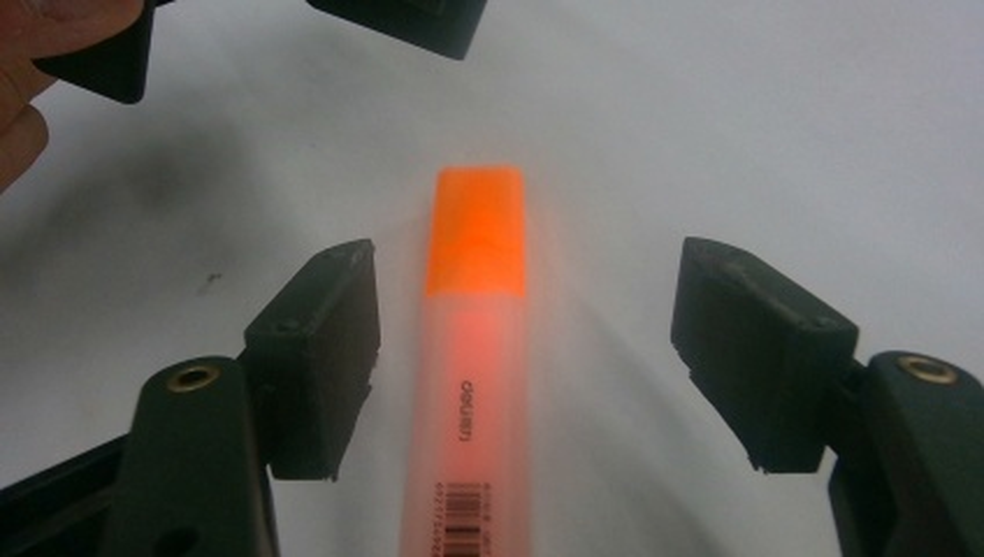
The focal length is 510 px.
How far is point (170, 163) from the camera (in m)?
0.165
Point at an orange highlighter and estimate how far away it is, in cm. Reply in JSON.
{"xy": [476, 349], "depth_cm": 10.9}
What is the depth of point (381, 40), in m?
0.196
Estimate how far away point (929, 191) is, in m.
0.144
